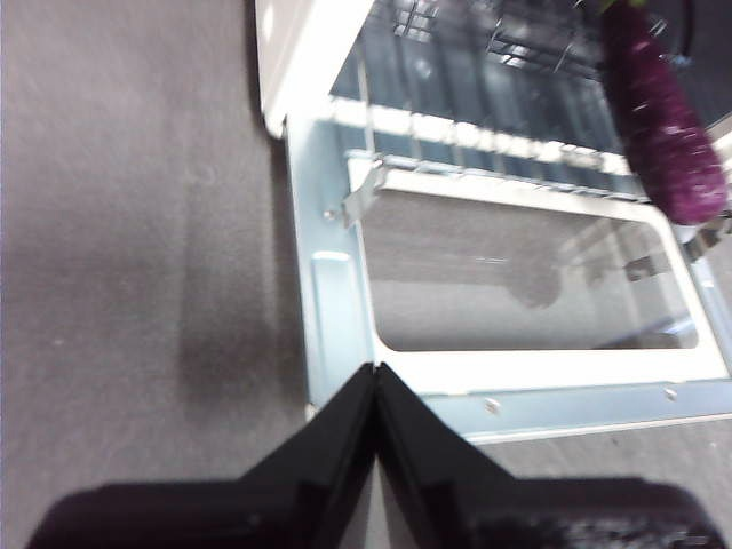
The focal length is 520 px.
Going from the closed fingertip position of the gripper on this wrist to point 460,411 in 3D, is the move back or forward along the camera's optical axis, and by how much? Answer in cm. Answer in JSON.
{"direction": "forward", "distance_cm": 10.5}

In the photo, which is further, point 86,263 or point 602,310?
point 602,310

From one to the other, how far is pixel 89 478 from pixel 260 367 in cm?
8.1

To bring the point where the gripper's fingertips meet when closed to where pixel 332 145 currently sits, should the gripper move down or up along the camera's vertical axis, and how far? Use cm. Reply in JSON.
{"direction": "up", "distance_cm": 9.4}

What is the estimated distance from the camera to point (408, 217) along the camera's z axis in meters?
0.323

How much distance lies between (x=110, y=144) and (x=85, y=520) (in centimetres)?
25.1

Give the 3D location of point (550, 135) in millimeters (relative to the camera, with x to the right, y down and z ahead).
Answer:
(118, -94, 351)

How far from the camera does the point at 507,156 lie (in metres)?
0.323

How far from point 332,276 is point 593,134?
0.245 metres

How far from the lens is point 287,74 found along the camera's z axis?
0.756 feet

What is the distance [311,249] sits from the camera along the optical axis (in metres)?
0.230

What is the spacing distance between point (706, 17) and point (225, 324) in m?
0.371

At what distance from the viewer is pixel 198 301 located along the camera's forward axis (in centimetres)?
25.0

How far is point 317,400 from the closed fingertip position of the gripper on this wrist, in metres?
0.085

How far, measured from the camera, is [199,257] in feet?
0.848

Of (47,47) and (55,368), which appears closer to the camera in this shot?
(55,368)

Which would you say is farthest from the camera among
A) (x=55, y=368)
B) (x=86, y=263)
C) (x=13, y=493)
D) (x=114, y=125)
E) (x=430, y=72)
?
(x=430, y=72)

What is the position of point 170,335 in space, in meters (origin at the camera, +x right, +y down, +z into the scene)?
(-0.094, 0.028, 0.239)

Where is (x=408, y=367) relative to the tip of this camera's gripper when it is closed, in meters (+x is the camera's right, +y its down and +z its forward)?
(0.014, 0.011, 0.106)

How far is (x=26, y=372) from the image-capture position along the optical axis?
211 millimetres

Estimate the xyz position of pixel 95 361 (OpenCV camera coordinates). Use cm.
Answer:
(-11.9, 3.7, 22.3)

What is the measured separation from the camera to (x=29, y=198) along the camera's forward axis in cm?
23.7

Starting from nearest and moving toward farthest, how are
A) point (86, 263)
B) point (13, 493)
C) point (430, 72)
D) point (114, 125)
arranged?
1. point (13, 493)
2. point (86, 263)
3. point (114, 125)
4. point (430, 72)

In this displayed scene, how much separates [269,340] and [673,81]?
258mm

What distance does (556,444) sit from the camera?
11.97 inches

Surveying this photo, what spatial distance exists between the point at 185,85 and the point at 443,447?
274 millimetres

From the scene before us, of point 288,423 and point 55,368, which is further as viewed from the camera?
point 288,423
